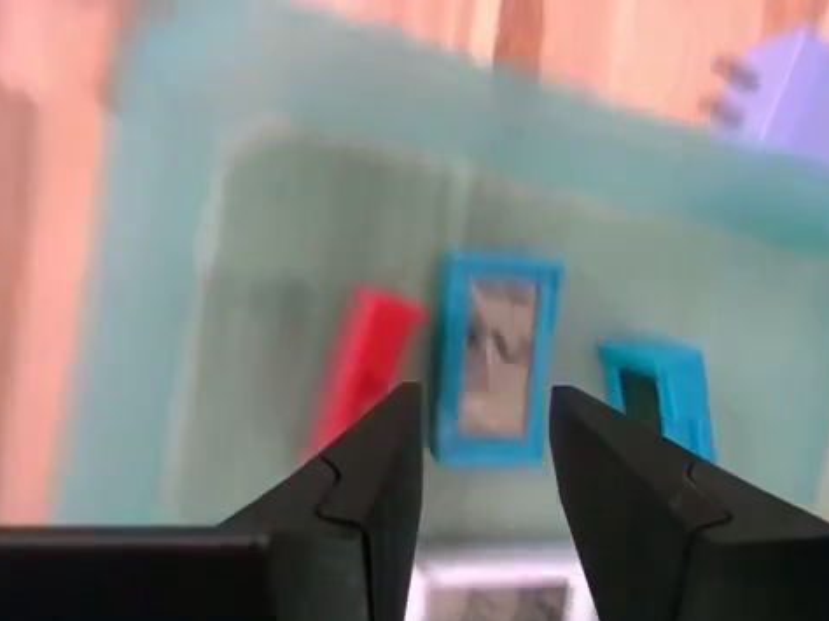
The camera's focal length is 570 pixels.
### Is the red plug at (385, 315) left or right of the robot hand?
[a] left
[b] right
[a]

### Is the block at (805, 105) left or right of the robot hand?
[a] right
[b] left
[a]

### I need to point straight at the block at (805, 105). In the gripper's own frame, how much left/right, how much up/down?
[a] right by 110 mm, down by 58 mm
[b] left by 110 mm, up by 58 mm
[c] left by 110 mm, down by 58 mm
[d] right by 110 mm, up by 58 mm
[d]

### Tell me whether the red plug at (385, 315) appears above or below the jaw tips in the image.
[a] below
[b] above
[b]

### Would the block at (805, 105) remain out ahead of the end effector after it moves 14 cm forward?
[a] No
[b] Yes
[a]

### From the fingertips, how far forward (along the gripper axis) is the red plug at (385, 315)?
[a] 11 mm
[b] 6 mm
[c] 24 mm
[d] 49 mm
[d]

